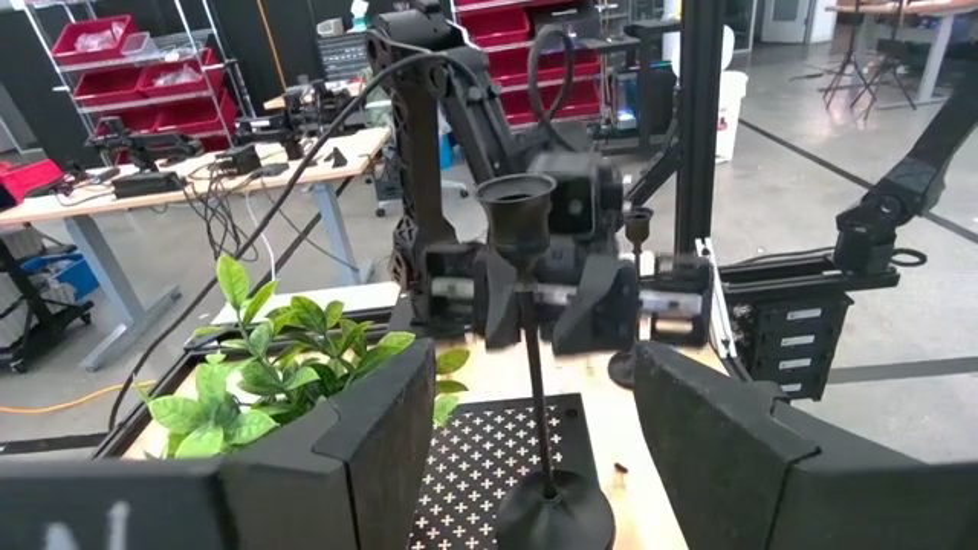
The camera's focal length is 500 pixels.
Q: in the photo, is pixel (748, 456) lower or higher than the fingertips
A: lower
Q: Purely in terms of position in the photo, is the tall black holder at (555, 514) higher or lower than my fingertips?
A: lower
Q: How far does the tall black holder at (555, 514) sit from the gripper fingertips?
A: 19.8 centimetres
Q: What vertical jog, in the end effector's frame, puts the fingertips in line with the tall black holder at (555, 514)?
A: down 15.9 centimetres
